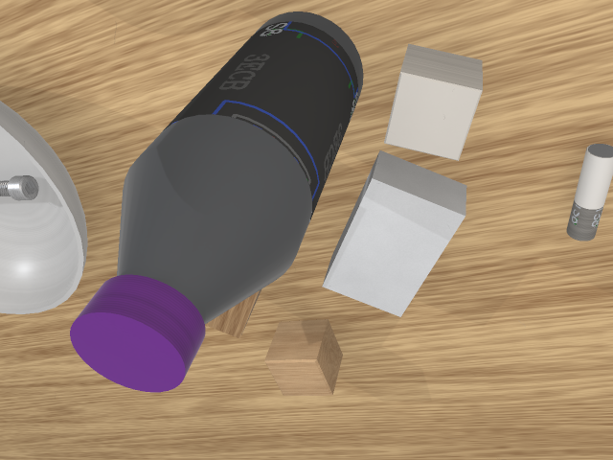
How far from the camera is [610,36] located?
0.747 ft

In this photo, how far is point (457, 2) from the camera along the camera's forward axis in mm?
235

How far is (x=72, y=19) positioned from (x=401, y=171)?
0.606 ft

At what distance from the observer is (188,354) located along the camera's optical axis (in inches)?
5.43

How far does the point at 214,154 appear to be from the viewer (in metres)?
0.160

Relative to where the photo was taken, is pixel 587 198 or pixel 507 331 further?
pixel 507 331

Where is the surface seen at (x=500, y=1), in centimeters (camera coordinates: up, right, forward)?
(9.8, 8.3, 23.1)

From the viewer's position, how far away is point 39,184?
0.363 m

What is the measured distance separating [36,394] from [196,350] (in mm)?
483

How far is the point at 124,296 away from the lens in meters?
0.134

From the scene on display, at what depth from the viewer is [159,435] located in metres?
0.544

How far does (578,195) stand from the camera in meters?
0.265

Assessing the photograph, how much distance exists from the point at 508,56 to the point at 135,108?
199 millimetres

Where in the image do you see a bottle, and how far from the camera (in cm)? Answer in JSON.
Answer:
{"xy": [221, 199], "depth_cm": 15.5}

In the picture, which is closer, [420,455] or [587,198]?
[587,198]

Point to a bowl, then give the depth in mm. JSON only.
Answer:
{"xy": [3, 231], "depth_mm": 395}

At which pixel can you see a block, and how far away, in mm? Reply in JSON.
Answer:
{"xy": [435, 102], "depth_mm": 229}

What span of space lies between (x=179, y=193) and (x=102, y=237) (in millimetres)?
254

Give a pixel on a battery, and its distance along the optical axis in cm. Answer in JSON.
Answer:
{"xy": [592, 191], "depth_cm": 25.8}

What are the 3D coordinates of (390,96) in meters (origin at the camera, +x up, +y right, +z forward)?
(0.066, 0.042, 0.270)

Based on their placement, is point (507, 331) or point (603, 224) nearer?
point (603, 224)
